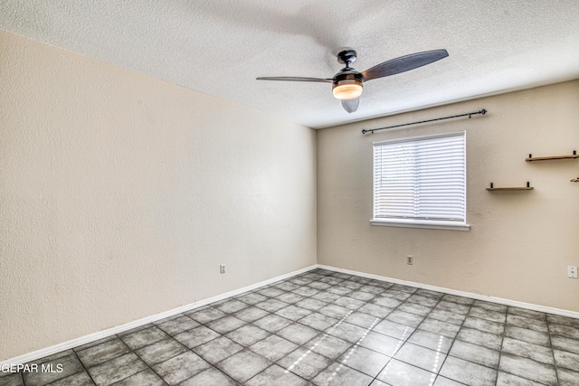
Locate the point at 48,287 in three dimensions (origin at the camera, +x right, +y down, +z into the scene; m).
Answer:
(-1.94, 0.76, 2.24)

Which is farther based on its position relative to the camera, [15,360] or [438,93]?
[438,93]

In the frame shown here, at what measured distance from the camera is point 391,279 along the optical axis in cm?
411

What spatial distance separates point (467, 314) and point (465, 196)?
55.7 inches

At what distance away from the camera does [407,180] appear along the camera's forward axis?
4074 mm

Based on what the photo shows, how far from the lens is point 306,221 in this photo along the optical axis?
4816 millimetres

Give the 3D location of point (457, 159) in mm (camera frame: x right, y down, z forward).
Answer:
(2193, -437, 3637)

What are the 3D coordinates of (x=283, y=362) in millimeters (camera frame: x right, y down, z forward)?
(-45, 1293, 2115)

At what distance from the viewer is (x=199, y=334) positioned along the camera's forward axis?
2547 millimetres

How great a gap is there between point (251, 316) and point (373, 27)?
9.37 feet

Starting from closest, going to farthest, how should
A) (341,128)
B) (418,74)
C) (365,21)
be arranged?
(365,21) → (418,74) → (341,128)

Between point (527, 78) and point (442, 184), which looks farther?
point (442, 184)

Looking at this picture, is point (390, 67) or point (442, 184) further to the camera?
point (442, 184)

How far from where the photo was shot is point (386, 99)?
137 inches

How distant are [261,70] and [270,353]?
8.22ft

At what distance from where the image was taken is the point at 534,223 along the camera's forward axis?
3.12 m

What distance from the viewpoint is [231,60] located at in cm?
247

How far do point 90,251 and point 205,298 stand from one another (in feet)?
4.50

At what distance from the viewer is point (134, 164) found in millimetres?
2748

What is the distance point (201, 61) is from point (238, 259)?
2.39 m

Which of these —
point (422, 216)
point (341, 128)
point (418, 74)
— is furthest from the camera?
point (341, 128)

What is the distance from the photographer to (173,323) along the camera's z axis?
2791mm

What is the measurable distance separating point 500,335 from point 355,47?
112 inches
